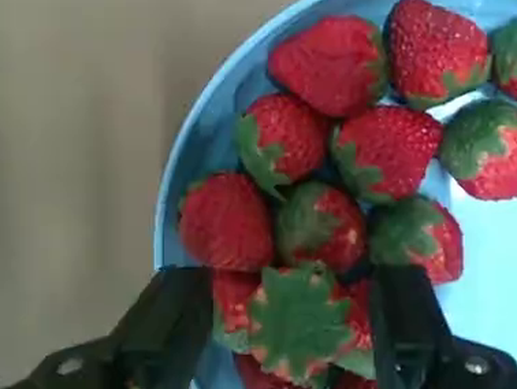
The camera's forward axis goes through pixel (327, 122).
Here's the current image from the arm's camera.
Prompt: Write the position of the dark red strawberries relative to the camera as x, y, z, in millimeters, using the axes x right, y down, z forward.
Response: [22, 8, 164]

